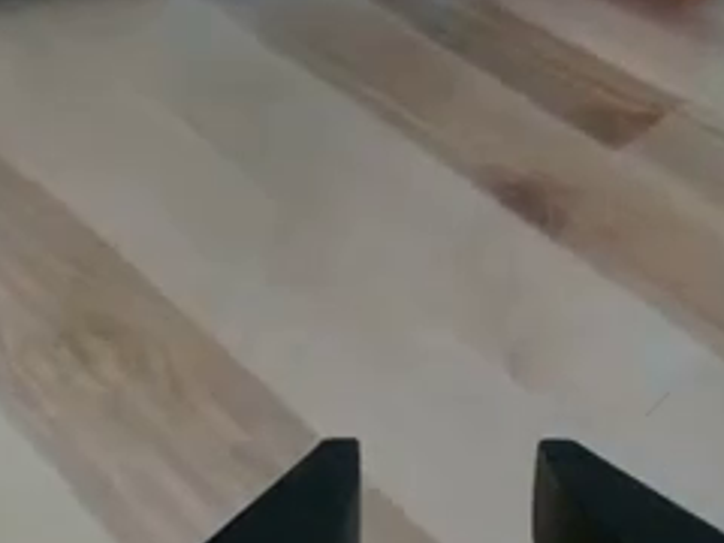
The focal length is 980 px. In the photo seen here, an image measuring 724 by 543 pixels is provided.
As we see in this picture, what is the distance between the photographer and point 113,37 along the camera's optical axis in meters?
0.30

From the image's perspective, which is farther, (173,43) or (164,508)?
(173,43)

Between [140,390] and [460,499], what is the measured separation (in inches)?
2.81

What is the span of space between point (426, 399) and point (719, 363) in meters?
0.07

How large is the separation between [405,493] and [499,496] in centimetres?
1.9

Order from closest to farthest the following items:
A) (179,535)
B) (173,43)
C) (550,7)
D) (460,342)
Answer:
1. (179,535)
2. (460,342)
3. (173,43)
4. (550,7)

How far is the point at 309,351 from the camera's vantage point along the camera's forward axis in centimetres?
22.1

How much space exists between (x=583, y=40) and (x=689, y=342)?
12.7 cm

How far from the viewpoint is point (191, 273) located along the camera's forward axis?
235 mm

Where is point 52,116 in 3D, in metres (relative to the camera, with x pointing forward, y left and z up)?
(0.271, 0.085, 0.042)

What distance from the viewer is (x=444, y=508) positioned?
0.643ft

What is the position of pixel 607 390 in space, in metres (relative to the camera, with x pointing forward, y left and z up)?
(0.222, -0.056, -0.027)

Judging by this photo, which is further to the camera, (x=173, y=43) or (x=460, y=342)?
(x=173, y=43)

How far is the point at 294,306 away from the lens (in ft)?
0.76

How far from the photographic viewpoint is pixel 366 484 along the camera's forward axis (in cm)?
19.8

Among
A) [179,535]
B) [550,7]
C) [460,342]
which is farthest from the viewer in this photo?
[550,7]

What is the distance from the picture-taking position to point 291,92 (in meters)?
0.29

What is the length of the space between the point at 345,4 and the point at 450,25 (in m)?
0.04

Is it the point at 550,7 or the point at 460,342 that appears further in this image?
the point at 550,7

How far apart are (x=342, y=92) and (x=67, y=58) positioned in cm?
8.1

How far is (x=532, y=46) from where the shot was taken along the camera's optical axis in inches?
12.50

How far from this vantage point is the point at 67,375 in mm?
210

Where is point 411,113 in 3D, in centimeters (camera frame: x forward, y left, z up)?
(28.6, -1.4, 4.5)
